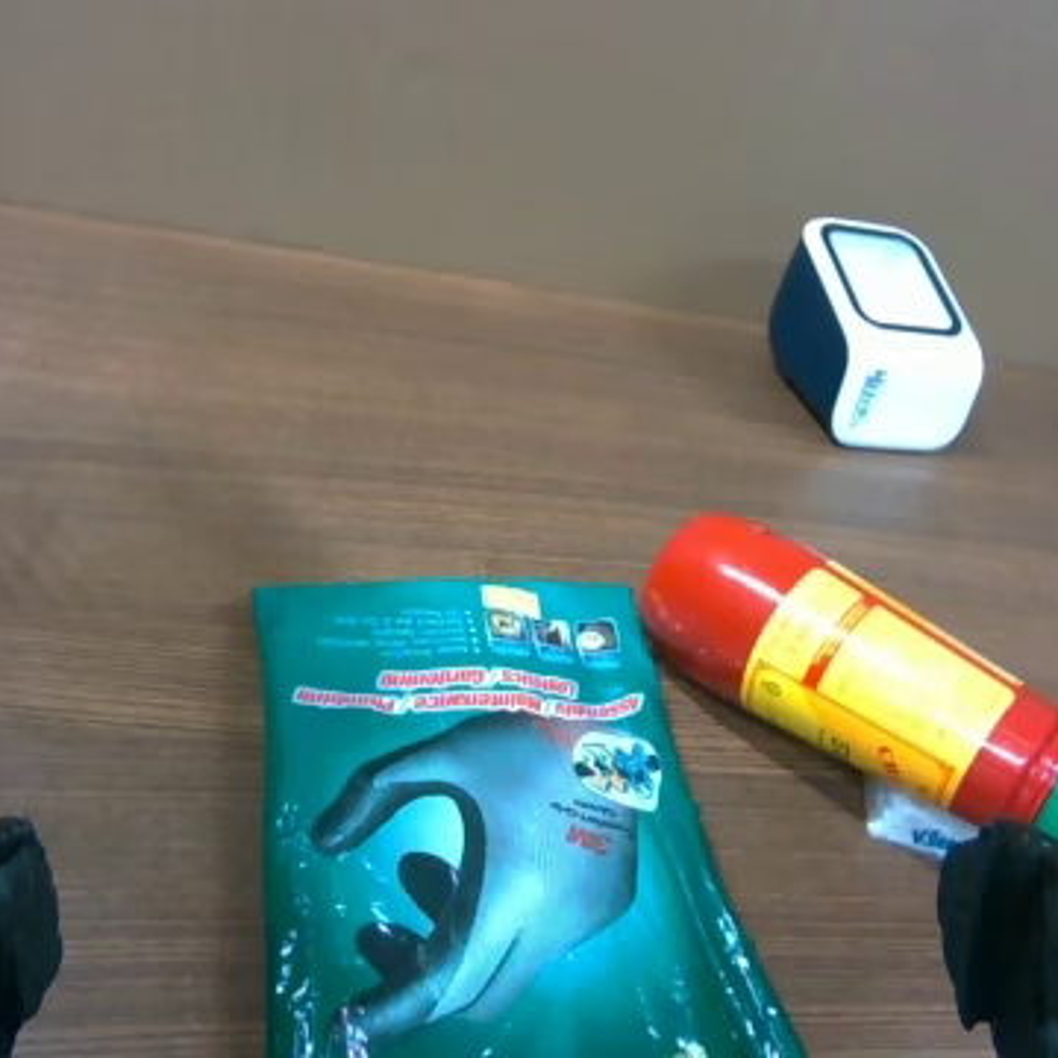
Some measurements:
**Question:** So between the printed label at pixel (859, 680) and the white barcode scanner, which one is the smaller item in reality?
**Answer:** the printed label

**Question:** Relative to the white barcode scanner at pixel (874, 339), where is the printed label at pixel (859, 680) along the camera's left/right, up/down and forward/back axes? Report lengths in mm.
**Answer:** 83 mm left, 149 mm down and 209 mm back

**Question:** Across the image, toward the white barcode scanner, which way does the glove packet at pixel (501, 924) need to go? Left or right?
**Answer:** right

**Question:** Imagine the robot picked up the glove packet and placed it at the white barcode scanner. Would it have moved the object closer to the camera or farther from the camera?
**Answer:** farther

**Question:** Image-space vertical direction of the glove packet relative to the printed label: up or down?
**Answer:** down

